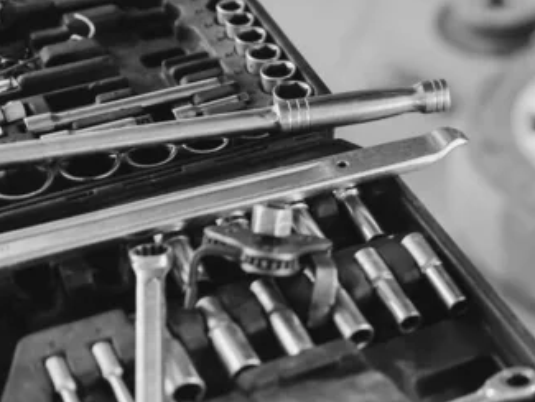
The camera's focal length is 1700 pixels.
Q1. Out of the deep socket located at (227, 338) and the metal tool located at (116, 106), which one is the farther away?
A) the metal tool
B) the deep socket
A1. A

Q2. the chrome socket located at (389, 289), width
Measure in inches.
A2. 0.7 in

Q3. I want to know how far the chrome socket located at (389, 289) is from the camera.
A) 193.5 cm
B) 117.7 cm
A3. B

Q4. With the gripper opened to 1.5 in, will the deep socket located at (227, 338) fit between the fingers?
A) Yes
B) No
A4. A

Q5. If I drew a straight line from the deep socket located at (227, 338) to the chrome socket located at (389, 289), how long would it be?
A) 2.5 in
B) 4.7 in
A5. B

